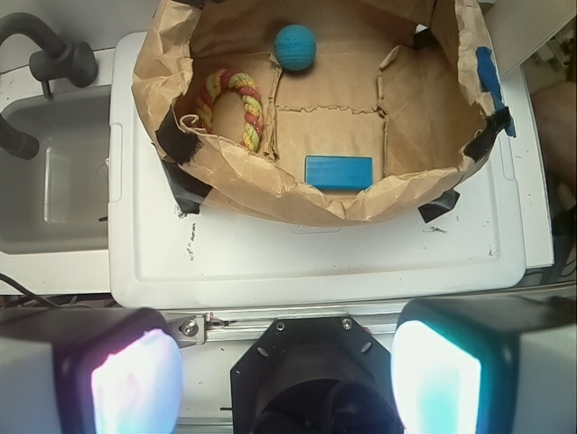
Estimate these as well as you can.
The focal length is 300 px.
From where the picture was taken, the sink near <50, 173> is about 343 mm away.
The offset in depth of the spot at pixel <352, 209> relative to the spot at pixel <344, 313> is -119 mm.
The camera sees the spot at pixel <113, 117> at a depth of 314 mm.
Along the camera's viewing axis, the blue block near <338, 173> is 278 mm out.
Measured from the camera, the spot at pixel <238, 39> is 304 mm away.
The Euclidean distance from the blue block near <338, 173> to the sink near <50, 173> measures 337 mm.
